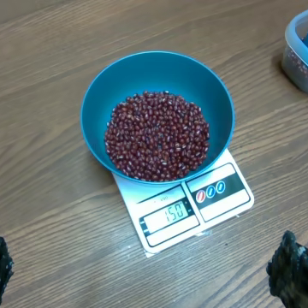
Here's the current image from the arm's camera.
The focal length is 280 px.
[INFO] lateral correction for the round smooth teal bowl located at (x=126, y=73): left
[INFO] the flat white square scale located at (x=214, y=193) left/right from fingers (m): right: 0.087
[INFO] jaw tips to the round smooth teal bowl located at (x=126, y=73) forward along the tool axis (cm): 28.6
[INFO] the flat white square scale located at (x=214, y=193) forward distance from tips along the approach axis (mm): 223
